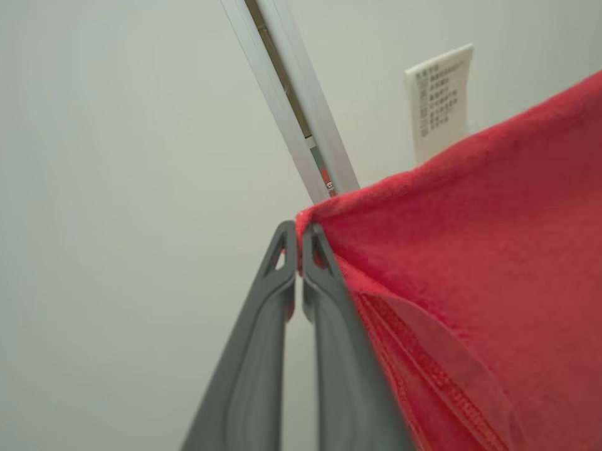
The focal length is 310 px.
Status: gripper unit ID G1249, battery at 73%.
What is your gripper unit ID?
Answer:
My gripper unit ID is G1249.
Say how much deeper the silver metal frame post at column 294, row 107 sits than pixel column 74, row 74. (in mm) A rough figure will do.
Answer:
102 millimetres
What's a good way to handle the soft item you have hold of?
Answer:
Grip it firmly and move it slowly.
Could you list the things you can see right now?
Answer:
I can see red fabric, my gray gripper fingers, a slotted metal bar, a white label with printed text and a pale wall.
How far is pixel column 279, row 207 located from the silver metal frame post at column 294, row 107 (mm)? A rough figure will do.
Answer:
151 millimetres
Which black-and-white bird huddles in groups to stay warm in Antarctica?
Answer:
The emperor penguin.
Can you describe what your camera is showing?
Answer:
My gripper is pinching the edge of a piece of red fabric, with a pale wall behind it.
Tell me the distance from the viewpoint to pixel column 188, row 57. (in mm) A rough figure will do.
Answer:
382 millimetres
